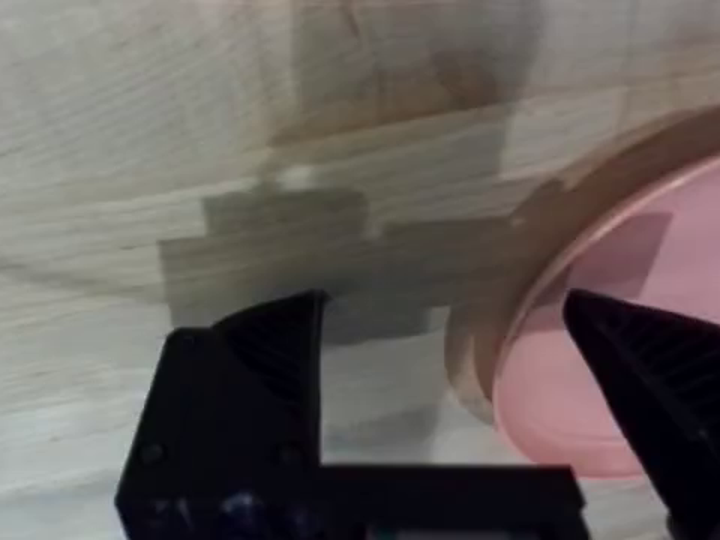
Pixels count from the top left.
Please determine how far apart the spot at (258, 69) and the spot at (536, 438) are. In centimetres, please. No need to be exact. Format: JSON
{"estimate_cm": 19}
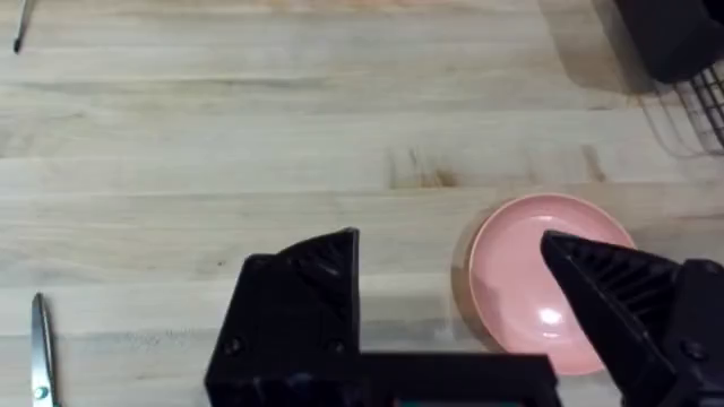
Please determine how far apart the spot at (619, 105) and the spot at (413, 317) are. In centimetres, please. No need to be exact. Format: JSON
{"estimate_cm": 34}
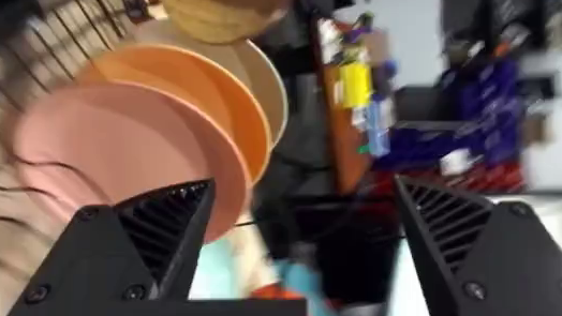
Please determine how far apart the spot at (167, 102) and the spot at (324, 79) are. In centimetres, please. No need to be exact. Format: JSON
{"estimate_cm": 117}
